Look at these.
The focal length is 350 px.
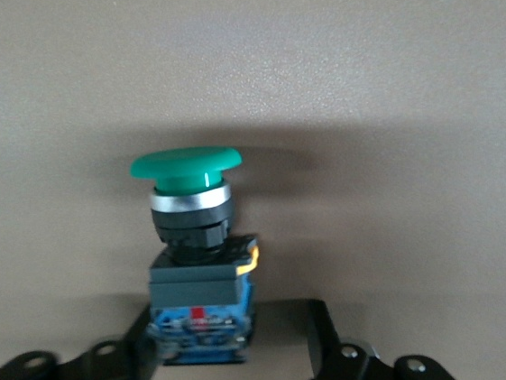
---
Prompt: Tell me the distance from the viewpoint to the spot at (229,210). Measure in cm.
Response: 12.8 centimetres

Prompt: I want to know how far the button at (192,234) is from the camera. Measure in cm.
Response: 12.2 centimetres

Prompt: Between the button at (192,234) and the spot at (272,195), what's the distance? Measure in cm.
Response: 3.8 centimetres

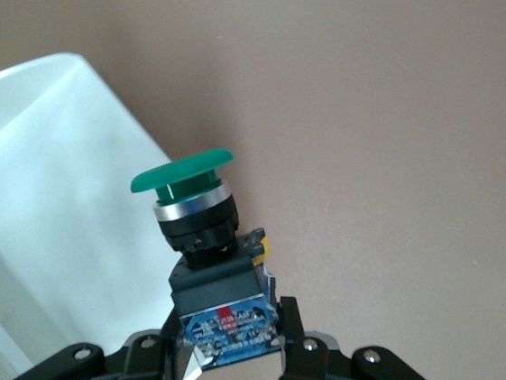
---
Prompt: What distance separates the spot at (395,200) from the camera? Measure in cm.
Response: 36.4 centimetres

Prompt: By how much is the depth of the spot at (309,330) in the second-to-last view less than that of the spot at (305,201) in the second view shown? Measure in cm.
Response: 22.5 centimetres

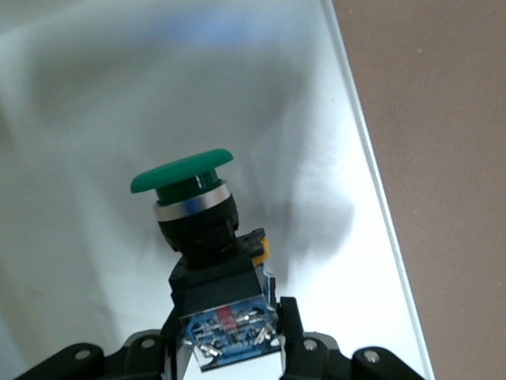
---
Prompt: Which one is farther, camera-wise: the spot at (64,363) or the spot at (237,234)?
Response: the spot at (237,234)

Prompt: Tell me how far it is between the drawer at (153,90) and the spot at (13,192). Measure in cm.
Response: 9.8 centimetres

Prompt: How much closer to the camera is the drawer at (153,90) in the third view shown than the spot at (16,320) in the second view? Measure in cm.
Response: 12.5 centimetres

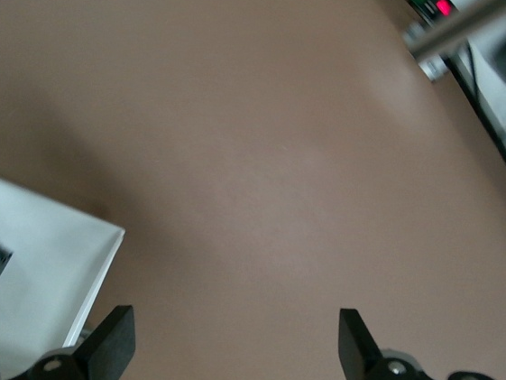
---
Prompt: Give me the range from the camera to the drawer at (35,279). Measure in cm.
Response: 35.4 centimetres

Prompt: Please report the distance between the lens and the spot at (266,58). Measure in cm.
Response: 46.5 centimetres

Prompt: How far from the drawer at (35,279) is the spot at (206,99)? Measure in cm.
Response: 28.0 centimetres

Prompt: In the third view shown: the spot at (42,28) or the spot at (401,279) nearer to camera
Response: the spot at (42,28)

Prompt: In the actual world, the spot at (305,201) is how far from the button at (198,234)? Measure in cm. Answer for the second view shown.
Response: 25.5 centimetres

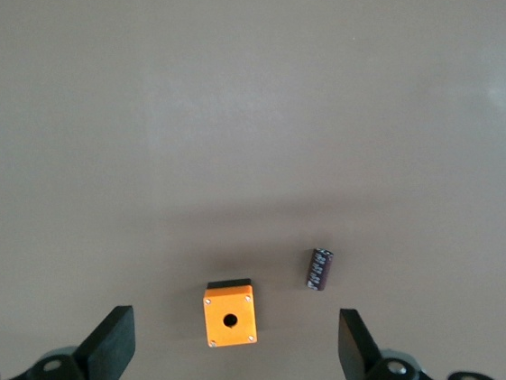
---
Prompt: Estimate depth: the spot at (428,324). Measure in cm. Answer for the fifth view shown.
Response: 59.5 centimetres

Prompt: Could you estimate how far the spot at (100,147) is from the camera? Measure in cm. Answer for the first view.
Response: 14.5 centimetres

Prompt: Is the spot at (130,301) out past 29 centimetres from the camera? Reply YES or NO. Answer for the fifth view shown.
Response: YES

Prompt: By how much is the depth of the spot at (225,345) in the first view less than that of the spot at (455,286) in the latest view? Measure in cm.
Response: 46.3 centimetres

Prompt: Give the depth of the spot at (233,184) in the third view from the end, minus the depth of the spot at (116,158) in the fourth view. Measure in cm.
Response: -25.8 centimetres

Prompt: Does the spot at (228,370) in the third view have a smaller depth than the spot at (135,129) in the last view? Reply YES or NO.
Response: YES

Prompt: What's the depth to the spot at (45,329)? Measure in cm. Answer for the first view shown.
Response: 16.4 centimetres

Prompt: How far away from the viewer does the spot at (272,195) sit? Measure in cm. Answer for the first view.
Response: 14.2 centimetres

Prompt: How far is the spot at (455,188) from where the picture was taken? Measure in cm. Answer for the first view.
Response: 13.5 centimetres

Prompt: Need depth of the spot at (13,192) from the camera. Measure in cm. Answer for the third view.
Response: 19.3 centimetres

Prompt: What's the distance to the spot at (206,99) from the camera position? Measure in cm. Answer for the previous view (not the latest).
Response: 45.4 centimetres

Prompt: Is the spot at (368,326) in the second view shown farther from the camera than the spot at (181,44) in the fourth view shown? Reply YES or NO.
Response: NO

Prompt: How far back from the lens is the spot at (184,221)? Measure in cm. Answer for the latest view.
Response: 55.8 centimetres

